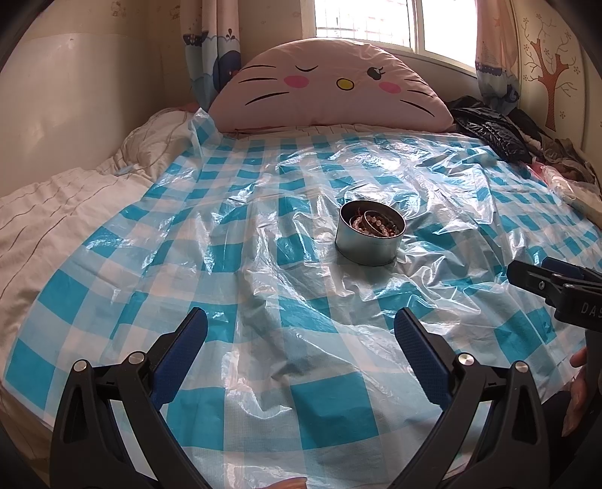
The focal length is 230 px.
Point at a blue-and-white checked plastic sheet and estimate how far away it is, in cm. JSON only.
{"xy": [263, 271], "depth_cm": 28.1}
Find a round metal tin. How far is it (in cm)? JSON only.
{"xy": [371, 240], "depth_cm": 28.0}
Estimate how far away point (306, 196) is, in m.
0.435
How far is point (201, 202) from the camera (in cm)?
42.7
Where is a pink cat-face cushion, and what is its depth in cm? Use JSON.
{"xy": [331, 87], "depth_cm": 76.6}
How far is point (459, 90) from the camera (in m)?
0.880
